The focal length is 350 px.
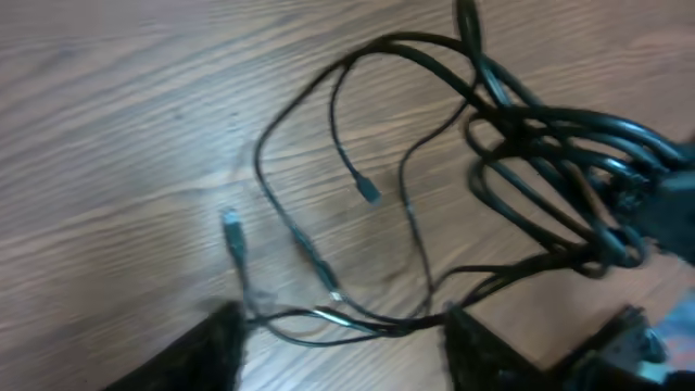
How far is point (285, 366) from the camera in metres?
0.319

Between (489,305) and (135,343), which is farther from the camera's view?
(489,305)

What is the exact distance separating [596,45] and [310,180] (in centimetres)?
47.9

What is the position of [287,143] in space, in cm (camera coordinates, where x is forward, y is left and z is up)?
(32.5, 5.6, 4.8)

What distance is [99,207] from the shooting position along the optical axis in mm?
266

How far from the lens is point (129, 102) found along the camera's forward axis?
276 mm

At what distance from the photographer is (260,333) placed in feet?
1.020

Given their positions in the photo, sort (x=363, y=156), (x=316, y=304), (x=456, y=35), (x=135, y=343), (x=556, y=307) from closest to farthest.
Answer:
(x=135, y=343) → (x=316, y=304) → (x=363, y=156) → (x=456, y=35) → (x=556, y=307)

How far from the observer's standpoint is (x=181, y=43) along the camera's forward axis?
11.48 inches

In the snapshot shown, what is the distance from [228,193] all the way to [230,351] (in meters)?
0.235

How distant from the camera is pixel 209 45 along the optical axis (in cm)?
30.0

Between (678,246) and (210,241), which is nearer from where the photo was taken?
(678,246)

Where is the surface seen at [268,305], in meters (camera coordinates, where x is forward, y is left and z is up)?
(0.314, 0.071, -0.098)

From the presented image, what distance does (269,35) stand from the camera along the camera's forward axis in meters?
0.321

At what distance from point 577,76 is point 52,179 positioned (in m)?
0.604

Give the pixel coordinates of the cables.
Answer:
(411,212)

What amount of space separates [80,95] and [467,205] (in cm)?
37.8

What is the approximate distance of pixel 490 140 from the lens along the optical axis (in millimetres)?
420
